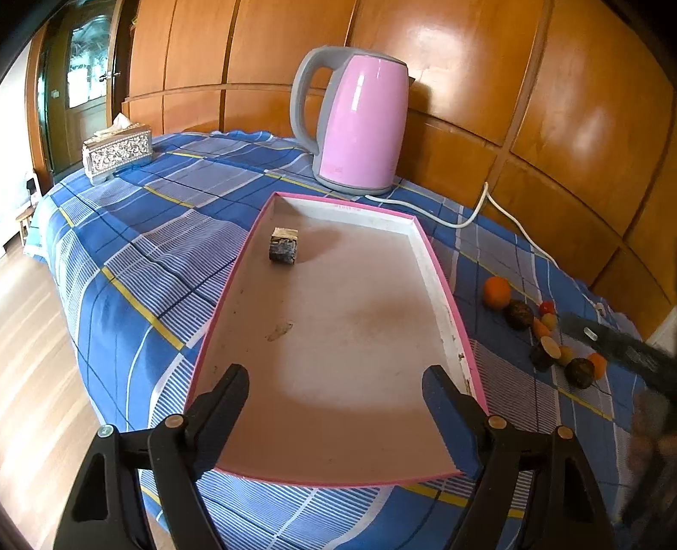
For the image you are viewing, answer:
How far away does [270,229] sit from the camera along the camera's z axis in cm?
29.0

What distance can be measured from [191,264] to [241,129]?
0.620m

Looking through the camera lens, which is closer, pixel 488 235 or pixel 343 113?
pixel 343 113

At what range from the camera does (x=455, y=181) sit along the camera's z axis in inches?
19.74

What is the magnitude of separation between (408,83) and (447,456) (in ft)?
1.559

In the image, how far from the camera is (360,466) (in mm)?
128

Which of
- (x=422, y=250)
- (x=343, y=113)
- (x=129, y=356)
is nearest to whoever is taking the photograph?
(x=129, y=356)

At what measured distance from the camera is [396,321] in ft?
0.731

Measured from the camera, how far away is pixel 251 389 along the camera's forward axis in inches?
6.06

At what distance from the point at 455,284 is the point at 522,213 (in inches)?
13.62

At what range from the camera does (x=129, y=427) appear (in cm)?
15.1

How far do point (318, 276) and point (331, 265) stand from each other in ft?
0.073

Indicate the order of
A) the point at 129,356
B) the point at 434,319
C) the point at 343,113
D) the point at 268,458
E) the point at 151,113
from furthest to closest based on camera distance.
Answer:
the point at 151,113
the point at 343,113
the point at 434,319
the point at 129,356
the point at 268,458

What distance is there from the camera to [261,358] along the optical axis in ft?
0.568

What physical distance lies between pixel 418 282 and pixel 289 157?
15.74 inches

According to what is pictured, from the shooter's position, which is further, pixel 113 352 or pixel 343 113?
pixel 343 113

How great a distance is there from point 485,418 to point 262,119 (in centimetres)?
77.7

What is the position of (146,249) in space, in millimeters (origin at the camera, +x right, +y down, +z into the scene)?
(-214, -33, 235)

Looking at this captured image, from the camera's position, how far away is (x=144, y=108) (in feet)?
2.421

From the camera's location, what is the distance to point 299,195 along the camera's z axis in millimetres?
315

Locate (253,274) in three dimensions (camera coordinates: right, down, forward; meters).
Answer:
(-0.078, -0.001, 0.232)

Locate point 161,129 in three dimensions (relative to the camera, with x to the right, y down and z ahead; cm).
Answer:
(-70.5, -60.8, 76.8)

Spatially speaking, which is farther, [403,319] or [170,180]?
[170,180]
